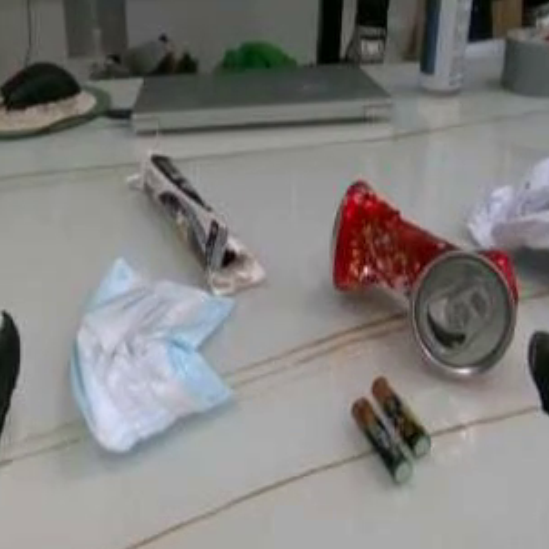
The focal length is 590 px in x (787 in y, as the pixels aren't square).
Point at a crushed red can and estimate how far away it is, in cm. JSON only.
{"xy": [464, 293], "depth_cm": 31.3}
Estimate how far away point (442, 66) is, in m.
0.737
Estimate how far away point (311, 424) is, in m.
0.304
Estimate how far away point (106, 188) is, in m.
0.563
